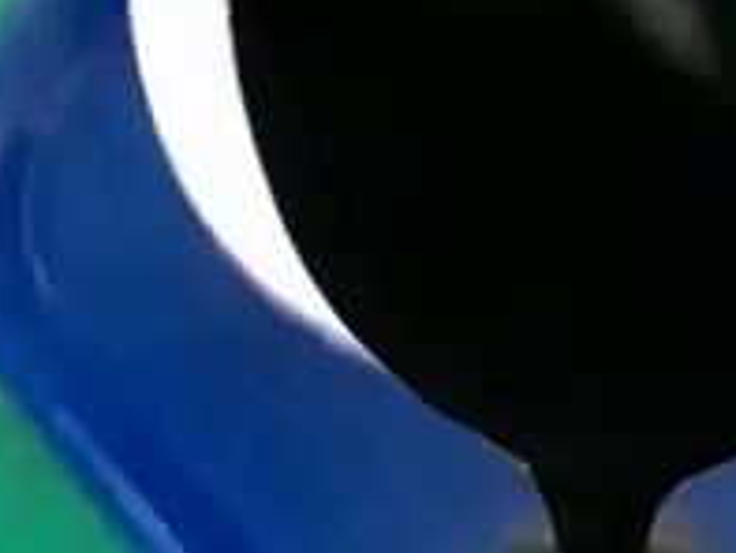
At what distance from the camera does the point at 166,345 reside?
14.09 inches

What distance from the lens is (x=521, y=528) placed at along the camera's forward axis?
29.7 centimetres

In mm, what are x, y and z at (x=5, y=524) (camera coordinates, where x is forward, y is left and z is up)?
(373, 108, -75)

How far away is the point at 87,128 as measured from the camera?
1.262ft

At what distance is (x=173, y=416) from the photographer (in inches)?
13.84

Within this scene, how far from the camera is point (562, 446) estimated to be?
97mm

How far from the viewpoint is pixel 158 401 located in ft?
1.166

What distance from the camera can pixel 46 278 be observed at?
38.2 centimetres

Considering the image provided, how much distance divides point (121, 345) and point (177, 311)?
21 mm

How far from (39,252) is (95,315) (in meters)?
0.030

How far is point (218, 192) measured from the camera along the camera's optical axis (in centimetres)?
31.8

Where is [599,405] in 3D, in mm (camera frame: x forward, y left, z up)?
(96, -19, -10)

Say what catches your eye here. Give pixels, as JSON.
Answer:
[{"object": "spoon", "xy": [569, 91]}]
